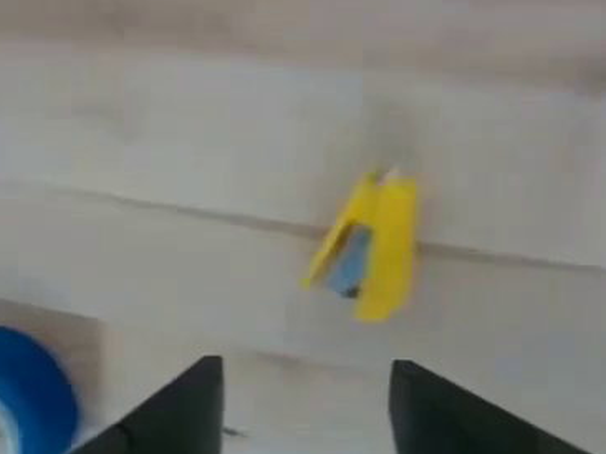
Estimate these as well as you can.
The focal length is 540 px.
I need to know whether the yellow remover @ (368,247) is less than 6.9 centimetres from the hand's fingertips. Yes
